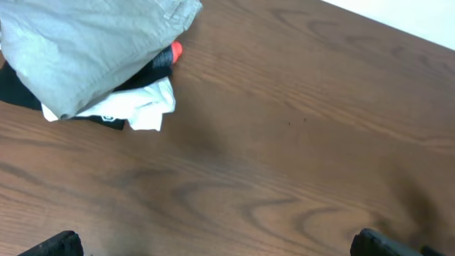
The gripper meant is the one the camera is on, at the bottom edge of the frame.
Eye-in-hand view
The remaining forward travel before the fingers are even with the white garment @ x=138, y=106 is 0.348 m.
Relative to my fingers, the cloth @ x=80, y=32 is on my left.
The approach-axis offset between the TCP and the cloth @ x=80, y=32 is 0.285 m.
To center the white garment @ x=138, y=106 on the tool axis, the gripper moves 0.122 m to the left and 0.070 m down.
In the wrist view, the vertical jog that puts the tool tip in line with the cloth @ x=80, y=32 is 0.041 m up.
